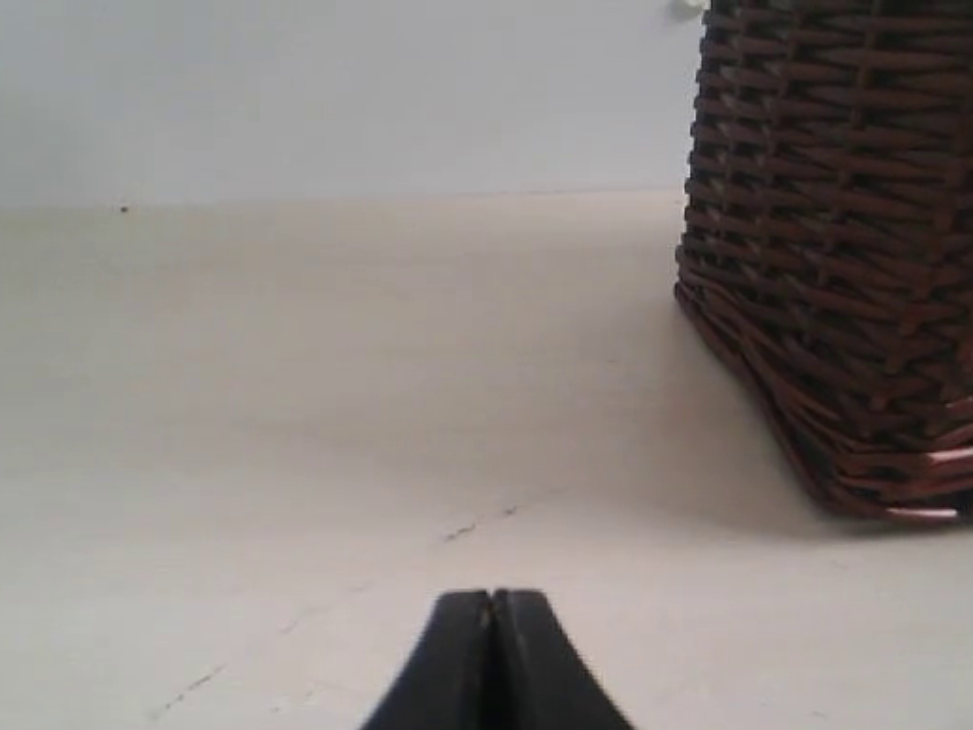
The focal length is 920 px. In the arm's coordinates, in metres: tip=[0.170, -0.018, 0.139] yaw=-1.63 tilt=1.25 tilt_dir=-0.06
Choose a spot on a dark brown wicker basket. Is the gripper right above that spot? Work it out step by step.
Dark brown wicker basket: at (904, 248)
Where the gripper would land: below the picture
Gap right in the picture ≈ 0.152 m
Gap up in the picture ≈ 0.227 m
Picture right, in the arm's axes = (cos(yaw), sin(yaw)) = (cos(-1.63), sin(-1.63)) = (-0.059, -0.998)
Picture up, in the arm's axes = (-sin(yaw), cos(yaw)) = (0.998, -0.059)
Move = gap right × picture right + gap up × picture up = 0.152 × (-0.059, -0.998) + 0.227 × (0.998, -0.059) = (0.218, -0.165) m
Target = tip + move = (0.170, -0.018) + (0.218, -0.165) = (0.388, -0.183) m
Length of the move = √(0.218² + (-0.165)²) = 0.273 m
Lined up (within 0.02 m)? 0.273 ≥ 0.02, so no
